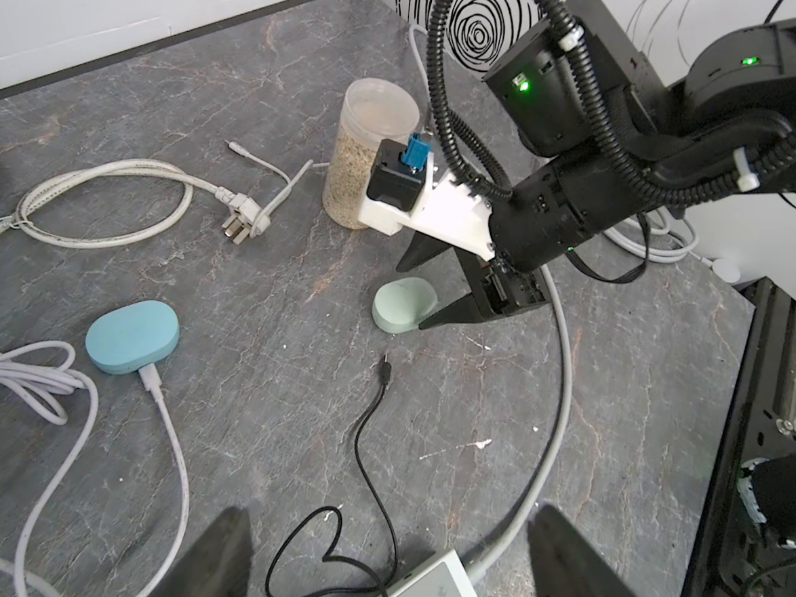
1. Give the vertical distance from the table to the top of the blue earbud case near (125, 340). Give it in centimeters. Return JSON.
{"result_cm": 2.6}
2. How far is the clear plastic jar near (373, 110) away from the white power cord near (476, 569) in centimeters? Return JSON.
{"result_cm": 33.4}
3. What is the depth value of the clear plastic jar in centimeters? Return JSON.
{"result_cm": 37.7}
